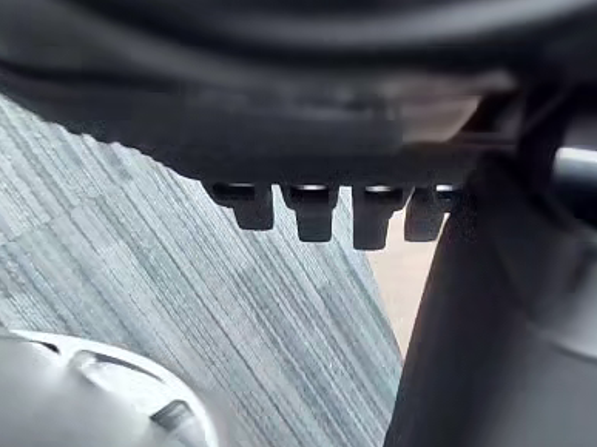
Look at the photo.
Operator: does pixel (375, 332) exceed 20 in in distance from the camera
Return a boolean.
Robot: true
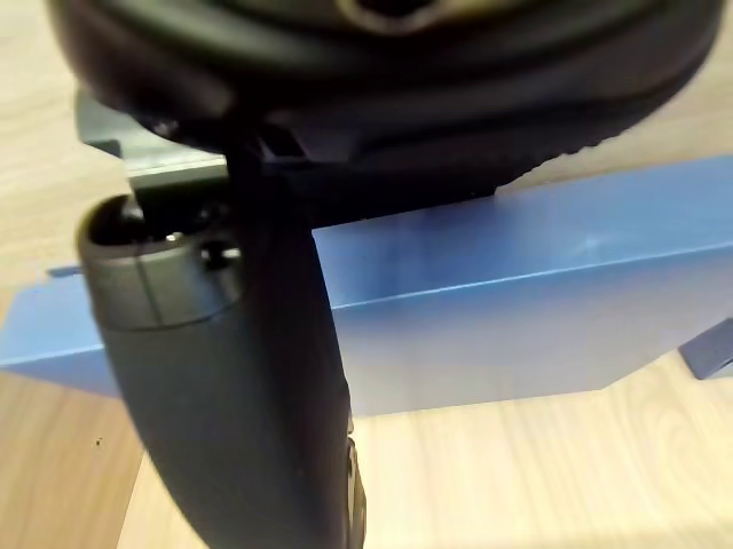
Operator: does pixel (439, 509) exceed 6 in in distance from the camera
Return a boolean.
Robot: true
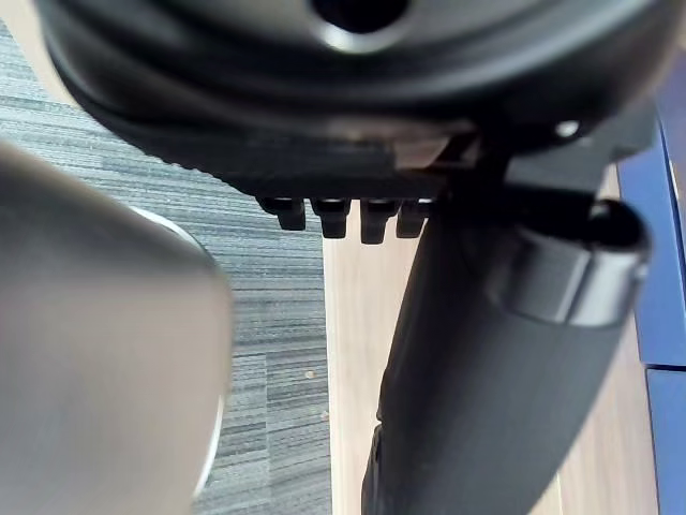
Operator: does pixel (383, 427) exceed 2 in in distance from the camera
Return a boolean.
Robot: true
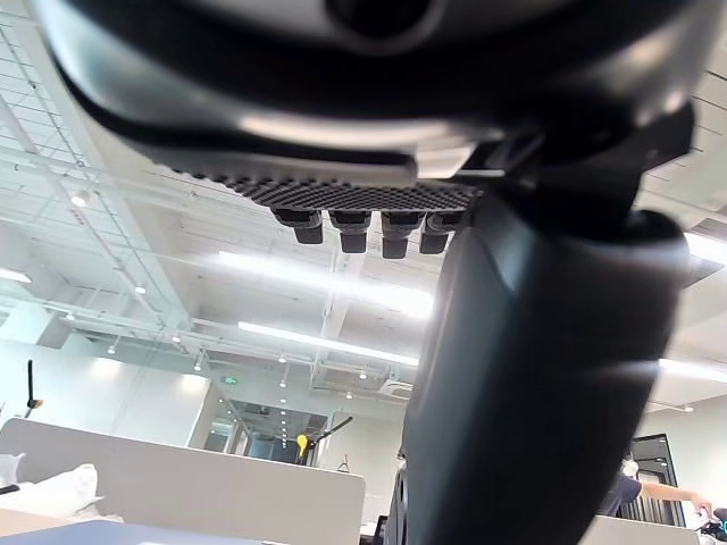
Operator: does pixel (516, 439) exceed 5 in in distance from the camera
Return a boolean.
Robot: false
